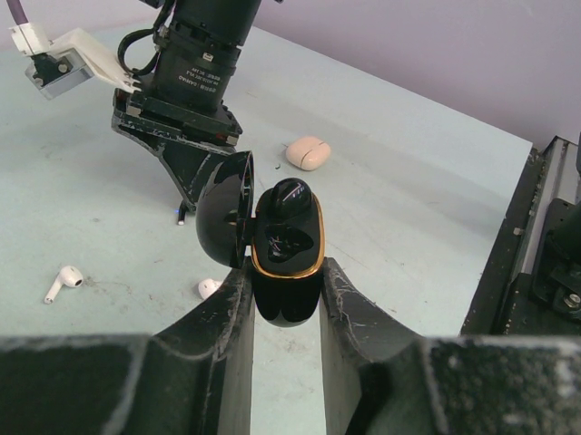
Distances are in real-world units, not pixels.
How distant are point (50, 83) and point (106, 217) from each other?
13.1 centimetres

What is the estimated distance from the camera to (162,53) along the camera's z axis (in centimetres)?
29.0

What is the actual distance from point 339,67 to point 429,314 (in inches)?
20.72

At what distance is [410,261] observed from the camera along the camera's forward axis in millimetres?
386

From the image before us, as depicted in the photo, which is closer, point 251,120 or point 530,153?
point 251,120

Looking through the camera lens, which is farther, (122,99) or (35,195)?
(35,195)

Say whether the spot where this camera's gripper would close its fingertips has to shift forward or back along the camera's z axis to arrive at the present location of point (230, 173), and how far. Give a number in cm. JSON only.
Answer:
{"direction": "back", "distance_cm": 2.6}

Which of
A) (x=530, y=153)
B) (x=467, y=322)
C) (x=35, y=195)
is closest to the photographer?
(x=467, y=322)

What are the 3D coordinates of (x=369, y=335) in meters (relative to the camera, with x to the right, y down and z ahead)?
(0.016, 0.024, 0.078)

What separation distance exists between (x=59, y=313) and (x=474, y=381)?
0.32m

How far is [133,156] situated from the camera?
17.25 inches

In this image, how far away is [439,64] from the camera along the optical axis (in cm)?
68.5

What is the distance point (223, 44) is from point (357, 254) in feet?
0.72

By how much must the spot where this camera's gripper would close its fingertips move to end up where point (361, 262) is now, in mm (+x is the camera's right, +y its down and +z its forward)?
(68, 25, 225)

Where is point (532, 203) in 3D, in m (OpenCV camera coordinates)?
(0.322, -0.019, 0.509)

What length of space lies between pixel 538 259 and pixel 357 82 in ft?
1.40

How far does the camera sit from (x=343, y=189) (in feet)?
1.49

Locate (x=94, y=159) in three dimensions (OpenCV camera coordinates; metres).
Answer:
(-0.211, -0.063, 0.424)

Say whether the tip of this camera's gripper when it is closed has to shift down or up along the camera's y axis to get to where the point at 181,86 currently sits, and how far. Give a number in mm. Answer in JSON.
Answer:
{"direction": "up", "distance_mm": 118}

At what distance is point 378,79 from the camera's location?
710 millimetres

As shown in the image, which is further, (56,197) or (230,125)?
(56,197)

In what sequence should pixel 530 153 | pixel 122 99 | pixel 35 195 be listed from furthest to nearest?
1. pixel 530 153
2. pixel 35 195
3. pixel 122 99

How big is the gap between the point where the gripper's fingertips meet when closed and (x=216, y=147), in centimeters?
20.7

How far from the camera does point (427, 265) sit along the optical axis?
38.5 centimetres

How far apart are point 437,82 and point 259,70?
0.32 meters

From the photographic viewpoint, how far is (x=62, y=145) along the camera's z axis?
0.43 meters

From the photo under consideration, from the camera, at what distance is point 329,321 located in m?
0.10
